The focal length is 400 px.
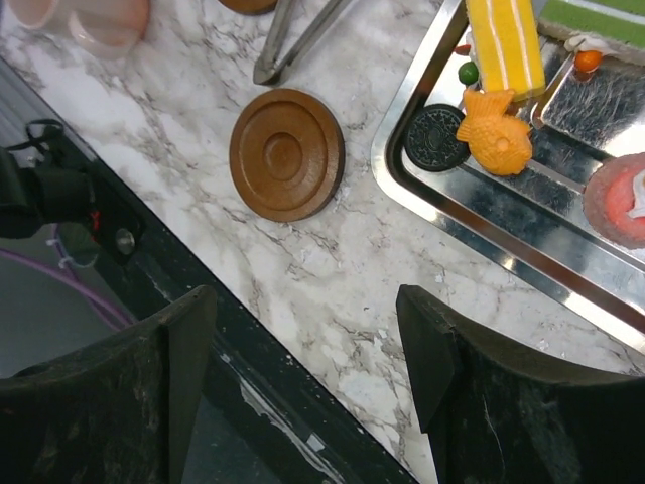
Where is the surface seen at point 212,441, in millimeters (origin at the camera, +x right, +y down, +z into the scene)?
(-127, 224, 446)

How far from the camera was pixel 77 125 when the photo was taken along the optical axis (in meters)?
0.467

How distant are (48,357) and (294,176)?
518 mm

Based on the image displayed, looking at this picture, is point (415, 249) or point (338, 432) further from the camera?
point (338, 432)

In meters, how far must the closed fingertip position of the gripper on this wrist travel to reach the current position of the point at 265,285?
0.234

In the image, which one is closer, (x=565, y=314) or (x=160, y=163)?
(x=565, y=314)

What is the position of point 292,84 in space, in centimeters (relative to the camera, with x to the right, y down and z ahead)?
(-2.6, -13.2, 32.7)

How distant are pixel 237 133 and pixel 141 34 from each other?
159 millimetres

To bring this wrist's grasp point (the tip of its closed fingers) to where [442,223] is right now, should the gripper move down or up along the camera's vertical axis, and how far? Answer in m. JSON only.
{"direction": "up", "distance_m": 0.033}

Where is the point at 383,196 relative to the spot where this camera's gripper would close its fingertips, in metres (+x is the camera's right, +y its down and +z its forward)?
(0.052, -0.055, 0.158)

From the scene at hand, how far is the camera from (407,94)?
0.275 metres

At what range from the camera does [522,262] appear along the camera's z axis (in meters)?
0.265

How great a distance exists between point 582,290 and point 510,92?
0.134 meters

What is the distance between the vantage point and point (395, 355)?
0.326 meters

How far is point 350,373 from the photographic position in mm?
349

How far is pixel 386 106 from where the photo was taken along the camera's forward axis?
0.294m

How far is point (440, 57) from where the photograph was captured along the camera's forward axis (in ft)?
0.873

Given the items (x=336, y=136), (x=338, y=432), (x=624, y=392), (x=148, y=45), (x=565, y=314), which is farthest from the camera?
(x=148, y=45)

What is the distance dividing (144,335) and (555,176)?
256 millimetres

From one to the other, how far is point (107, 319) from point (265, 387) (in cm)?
24.4

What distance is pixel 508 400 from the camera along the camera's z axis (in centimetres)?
6.3

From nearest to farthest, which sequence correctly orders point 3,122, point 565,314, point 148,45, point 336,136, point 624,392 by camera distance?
point 624,392, point 565,314, point 336,136, point 148,45, point 3,122

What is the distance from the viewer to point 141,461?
86mm

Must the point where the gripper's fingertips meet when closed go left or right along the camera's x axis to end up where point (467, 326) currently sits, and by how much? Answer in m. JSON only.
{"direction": "right", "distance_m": 0.043}

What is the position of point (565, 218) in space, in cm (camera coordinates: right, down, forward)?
(15.5, -1.6, 25.3)

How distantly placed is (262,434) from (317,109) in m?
0.322

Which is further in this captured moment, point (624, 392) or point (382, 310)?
point (382, 310)
